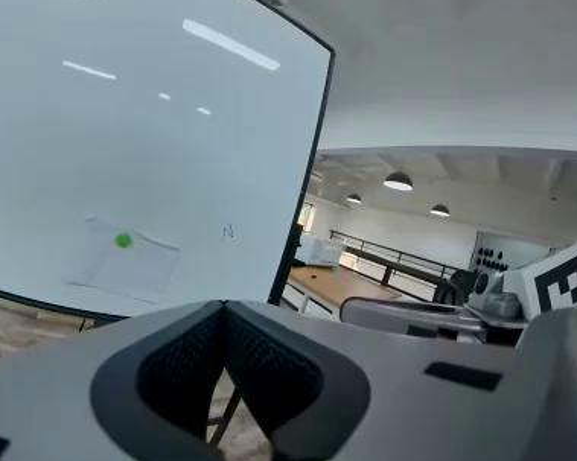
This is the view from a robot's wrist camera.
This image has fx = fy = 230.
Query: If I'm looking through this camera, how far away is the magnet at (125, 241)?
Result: 394 mm
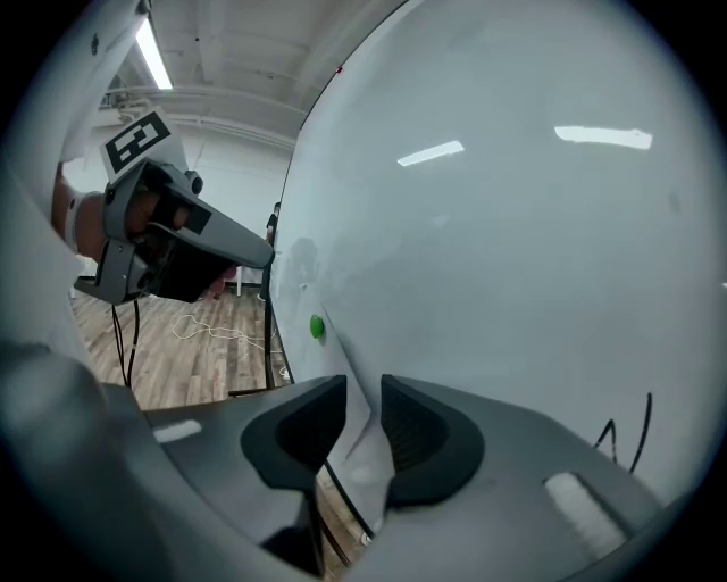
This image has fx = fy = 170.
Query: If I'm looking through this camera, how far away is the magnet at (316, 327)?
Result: 199 mm
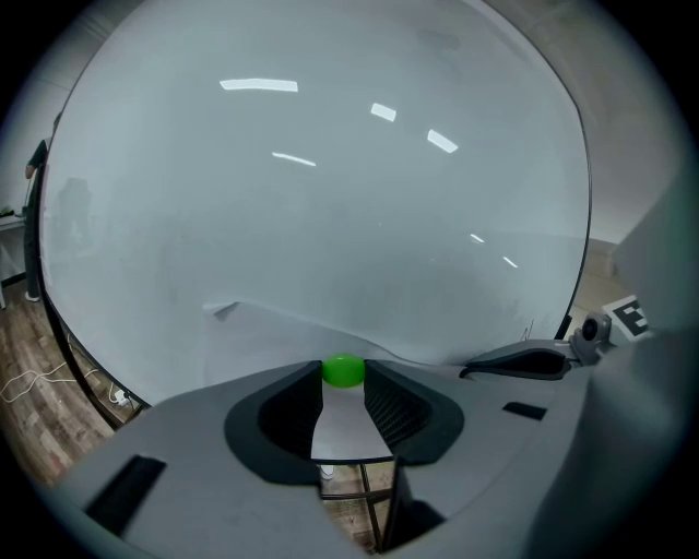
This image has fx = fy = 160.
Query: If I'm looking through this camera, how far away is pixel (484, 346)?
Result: 133 mm
